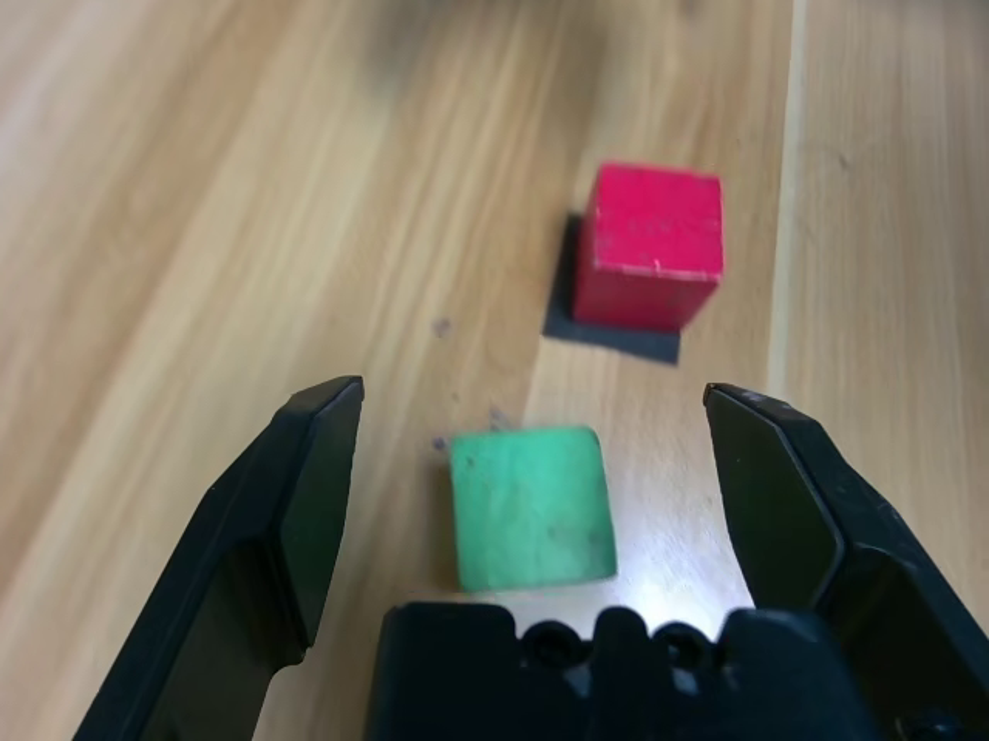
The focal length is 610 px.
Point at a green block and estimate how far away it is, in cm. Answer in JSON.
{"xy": [530, 508], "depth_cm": 15.4}
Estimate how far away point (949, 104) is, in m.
0.261
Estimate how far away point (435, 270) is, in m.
0.225
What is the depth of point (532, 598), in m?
0.183
